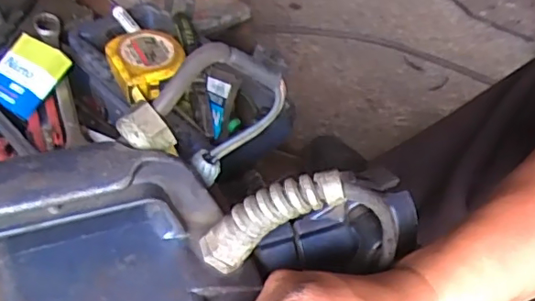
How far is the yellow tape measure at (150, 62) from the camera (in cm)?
56.4
